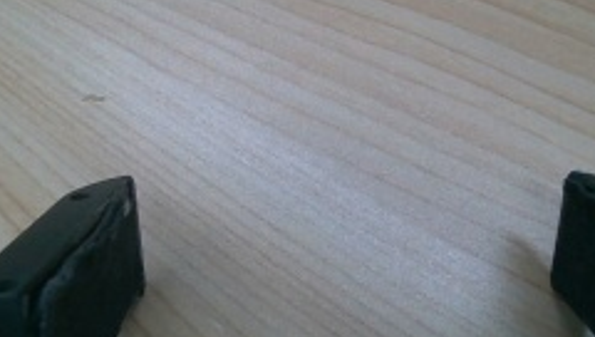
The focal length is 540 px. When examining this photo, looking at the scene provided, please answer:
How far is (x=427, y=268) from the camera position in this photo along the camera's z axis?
105 millimetres

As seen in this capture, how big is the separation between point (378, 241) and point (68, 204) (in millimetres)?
58

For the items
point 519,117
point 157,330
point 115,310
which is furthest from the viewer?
point 519,117

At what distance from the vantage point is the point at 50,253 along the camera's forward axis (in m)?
0.07

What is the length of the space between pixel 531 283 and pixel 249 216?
0.06 metres

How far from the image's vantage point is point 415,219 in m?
0.11

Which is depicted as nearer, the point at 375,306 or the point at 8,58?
the point at 375,306

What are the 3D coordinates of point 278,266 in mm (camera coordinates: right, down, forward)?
(-4, 19, 105)

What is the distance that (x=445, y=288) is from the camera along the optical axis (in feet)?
0.34

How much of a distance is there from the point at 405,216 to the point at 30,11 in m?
0.11

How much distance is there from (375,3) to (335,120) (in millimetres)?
37

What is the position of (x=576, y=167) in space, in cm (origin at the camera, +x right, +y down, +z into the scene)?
(6.0, 0.0, 11.5)

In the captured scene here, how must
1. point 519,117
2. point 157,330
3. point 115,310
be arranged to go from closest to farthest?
1. point 115,310
2. point 157,330
3. point 519,117

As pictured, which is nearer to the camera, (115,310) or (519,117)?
(115,310)

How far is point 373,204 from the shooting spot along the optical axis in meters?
0.11

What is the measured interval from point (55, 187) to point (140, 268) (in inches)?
1.11

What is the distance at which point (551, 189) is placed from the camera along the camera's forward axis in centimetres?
11.3

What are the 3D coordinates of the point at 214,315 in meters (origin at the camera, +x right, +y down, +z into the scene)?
(-0.015, 0.027, 0.101)

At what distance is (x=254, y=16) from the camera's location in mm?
136

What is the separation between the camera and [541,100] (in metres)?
0.12

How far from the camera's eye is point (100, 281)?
7.3 cm

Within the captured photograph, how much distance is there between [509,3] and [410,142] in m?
0.05

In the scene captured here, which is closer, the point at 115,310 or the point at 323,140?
the point at 115,310
